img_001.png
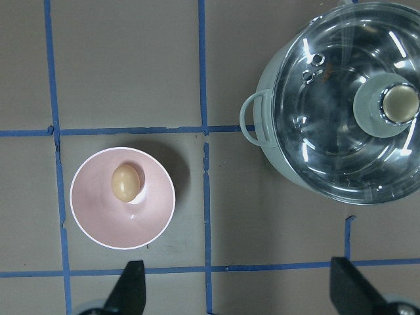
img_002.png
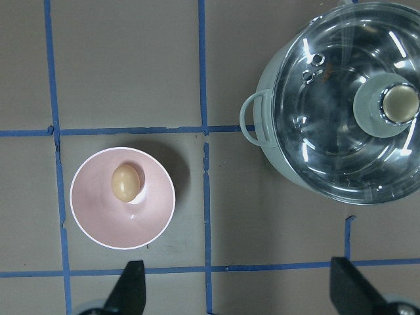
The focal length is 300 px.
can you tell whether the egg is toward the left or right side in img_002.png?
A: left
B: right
A
